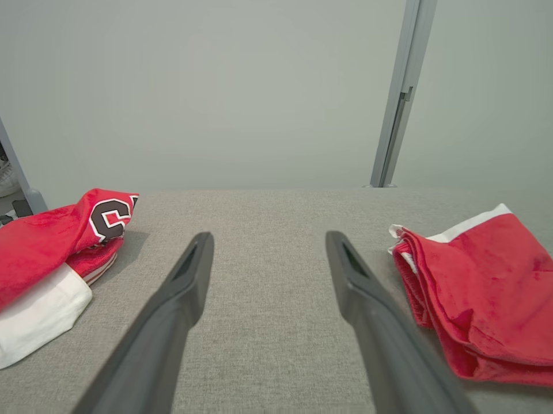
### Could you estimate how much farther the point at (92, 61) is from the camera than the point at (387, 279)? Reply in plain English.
With the point at (387, 279) set to zero depth, the point at (92, 61) sits at 351 mm.

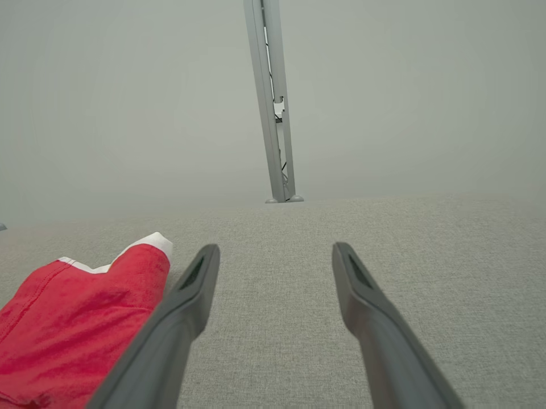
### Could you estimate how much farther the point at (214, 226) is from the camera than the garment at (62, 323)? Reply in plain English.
With the garment at (62, 323) set to zero depth, the point at (214, 226) sits at 208 mm.

